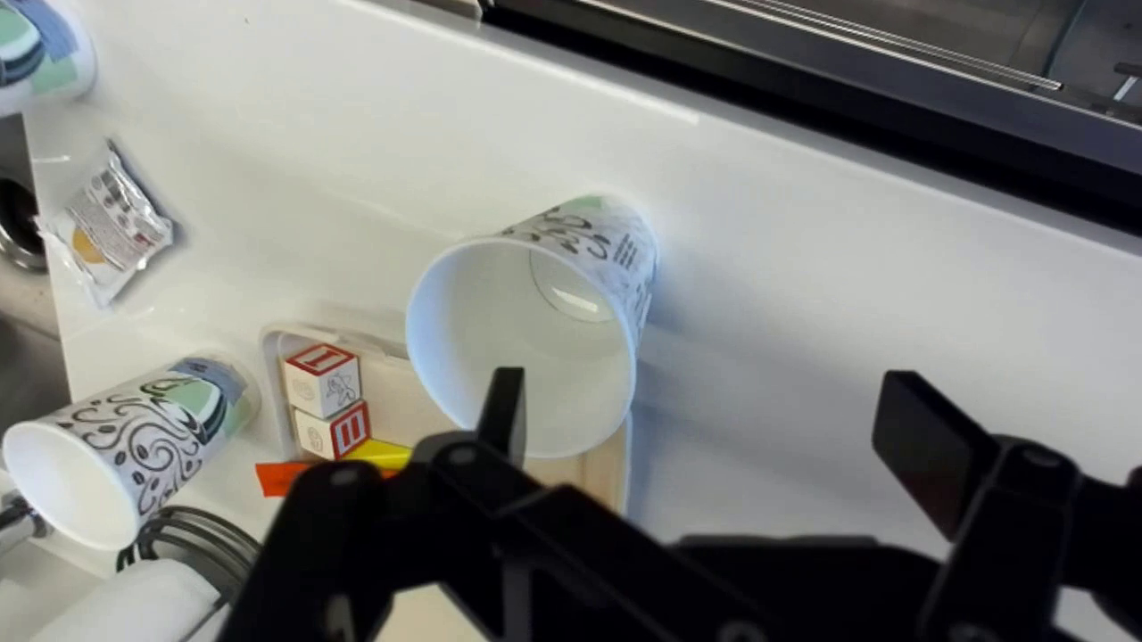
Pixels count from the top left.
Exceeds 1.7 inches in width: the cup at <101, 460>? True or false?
true
